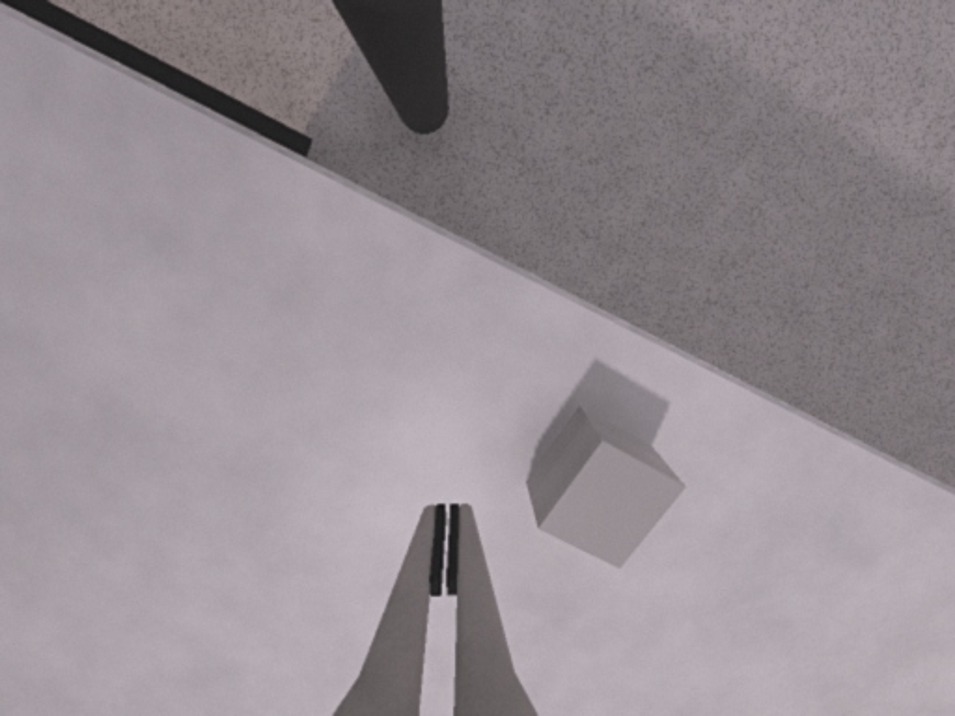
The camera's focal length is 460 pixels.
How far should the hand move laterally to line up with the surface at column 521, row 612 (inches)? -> Right: 1.4 in
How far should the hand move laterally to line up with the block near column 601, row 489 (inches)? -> Right: 2.5 in
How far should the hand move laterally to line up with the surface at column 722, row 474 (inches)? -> Right: 5.7 in
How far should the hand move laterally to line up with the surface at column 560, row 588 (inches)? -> Right: 2.3 in
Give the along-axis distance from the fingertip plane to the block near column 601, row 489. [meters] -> 0.075 m
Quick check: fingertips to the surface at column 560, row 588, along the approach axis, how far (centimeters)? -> 11.1 cm
